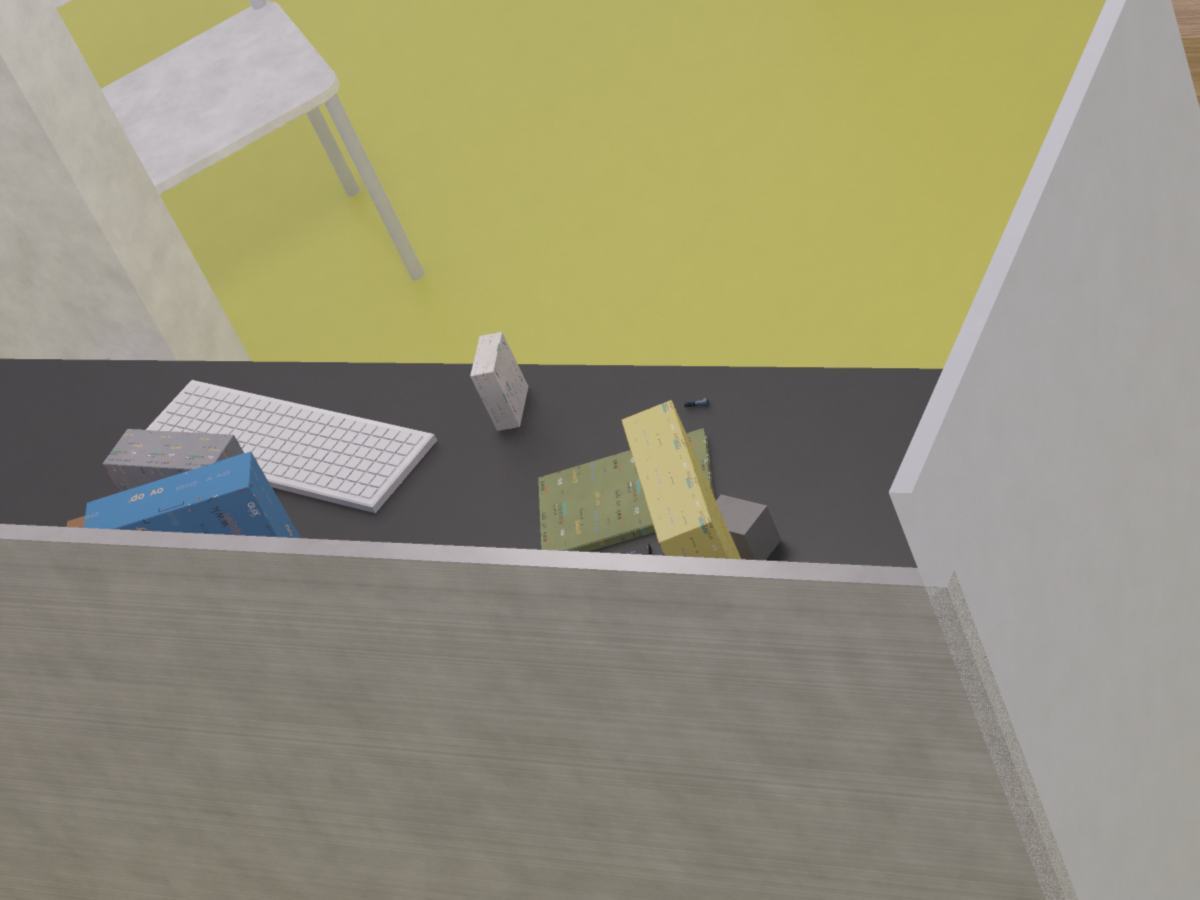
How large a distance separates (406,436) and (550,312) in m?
1.725

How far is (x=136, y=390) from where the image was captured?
386.6cm

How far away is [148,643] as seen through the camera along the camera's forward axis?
2.953 m

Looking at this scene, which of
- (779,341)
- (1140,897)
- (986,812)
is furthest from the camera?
(779,341)

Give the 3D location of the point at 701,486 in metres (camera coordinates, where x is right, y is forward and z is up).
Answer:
(0.101, 2.888, -0.036)

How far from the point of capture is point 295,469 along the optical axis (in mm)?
3585

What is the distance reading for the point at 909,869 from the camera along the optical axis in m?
2.720

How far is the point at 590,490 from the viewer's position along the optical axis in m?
3.367

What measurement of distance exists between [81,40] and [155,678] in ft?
12.893

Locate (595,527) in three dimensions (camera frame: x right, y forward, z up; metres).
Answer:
(-0.005, 3.316, -0.089)

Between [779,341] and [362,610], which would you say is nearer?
[362,610]

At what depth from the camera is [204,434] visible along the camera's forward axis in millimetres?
3339

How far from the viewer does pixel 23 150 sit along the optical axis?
4.568 meters

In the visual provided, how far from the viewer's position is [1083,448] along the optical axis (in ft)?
8.762

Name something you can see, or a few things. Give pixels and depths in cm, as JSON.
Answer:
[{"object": "box", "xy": [499, 381], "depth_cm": 348.0}]

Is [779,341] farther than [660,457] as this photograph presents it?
Yes

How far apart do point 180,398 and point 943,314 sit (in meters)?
1.571

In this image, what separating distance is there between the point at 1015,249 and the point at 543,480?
101.0 centimetres
